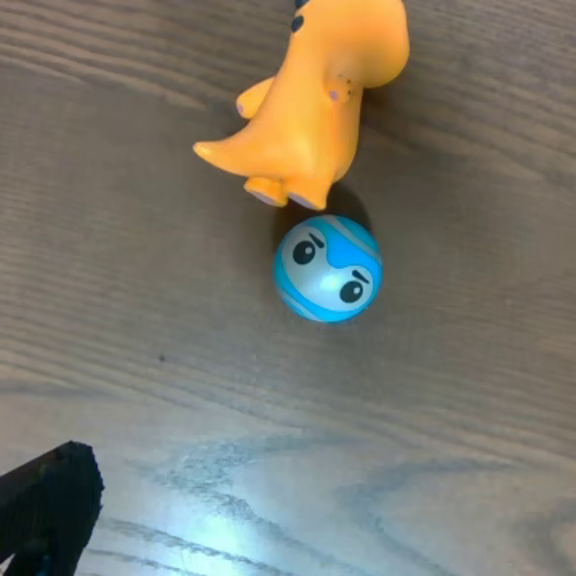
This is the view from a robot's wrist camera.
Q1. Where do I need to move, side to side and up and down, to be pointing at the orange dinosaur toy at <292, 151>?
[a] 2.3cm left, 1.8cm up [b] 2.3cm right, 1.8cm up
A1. a

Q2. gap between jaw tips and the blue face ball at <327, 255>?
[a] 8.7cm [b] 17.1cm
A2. b

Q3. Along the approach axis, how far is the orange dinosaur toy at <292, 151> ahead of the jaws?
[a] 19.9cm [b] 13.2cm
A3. a

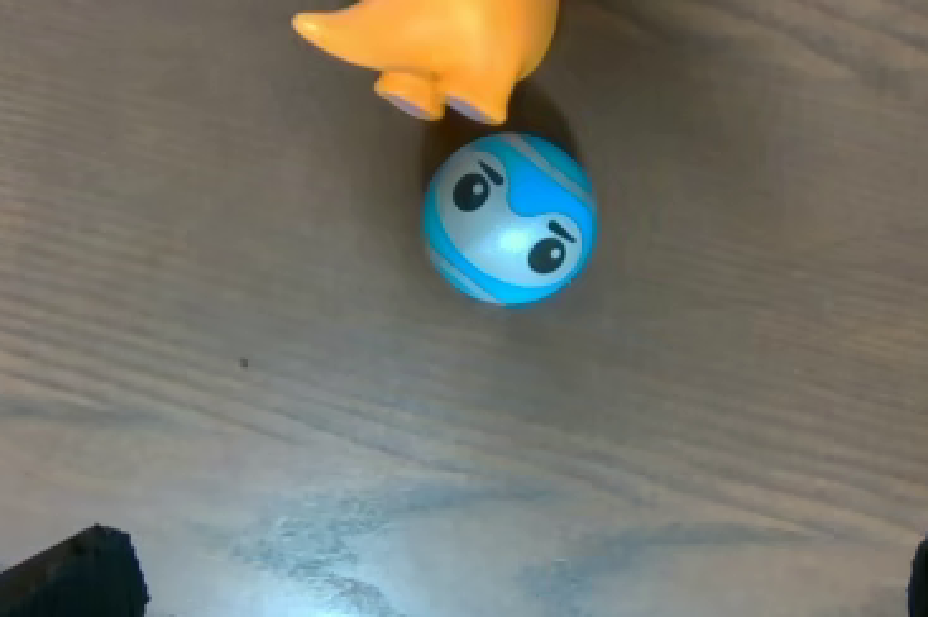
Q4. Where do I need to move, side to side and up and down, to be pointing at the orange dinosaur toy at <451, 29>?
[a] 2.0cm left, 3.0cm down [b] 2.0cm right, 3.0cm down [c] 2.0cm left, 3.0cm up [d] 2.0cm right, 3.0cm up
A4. c

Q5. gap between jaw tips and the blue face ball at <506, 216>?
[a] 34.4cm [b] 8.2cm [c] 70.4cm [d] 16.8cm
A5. d

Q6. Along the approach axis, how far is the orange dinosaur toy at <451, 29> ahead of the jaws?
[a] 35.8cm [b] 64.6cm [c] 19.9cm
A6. c

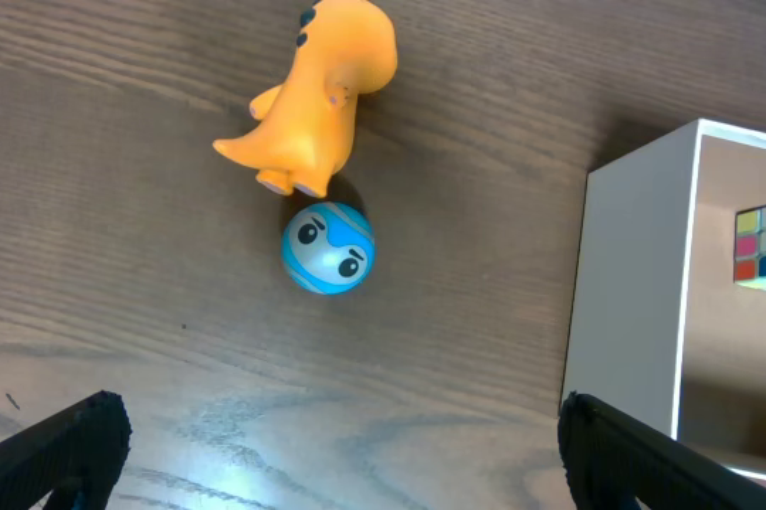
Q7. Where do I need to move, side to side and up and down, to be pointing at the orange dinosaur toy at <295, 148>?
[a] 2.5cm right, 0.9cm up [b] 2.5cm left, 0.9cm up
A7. b

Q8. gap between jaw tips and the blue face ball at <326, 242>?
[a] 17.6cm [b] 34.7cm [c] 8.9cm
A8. a

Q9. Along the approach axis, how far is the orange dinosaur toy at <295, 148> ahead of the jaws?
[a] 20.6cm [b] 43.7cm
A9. a

